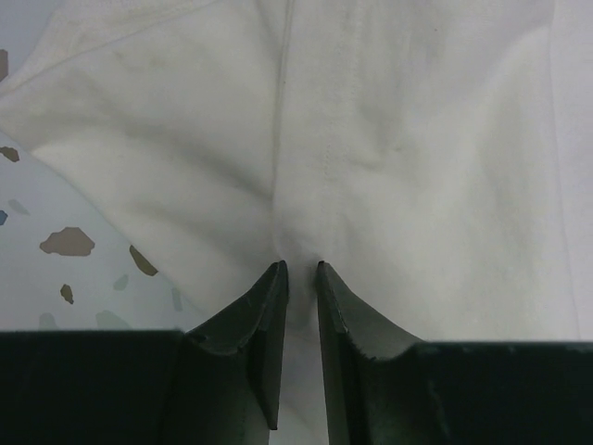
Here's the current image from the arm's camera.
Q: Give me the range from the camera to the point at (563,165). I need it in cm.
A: Around 15.1 centimetres.
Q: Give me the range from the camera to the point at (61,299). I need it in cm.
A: Around 15.5 centimetres.
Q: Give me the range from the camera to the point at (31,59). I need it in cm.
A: Around 13.8 centimetres.
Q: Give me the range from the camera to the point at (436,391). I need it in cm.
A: Around 3.1 centimetres.
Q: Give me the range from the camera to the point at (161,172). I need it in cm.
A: Around 14.5 centimetres.
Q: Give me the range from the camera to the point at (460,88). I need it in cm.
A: Around 13.8 centimetres.
